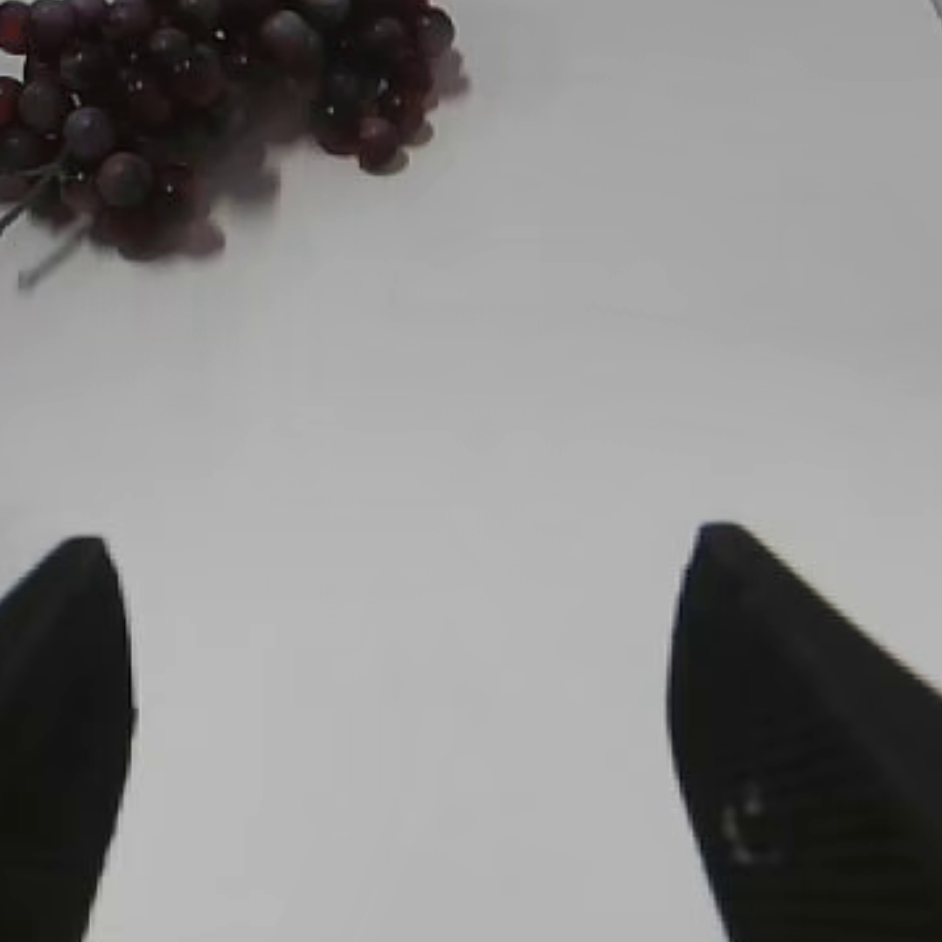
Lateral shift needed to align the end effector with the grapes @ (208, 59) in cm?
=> left: 5.5
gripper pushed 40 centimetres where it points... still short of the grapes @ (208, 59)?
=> no
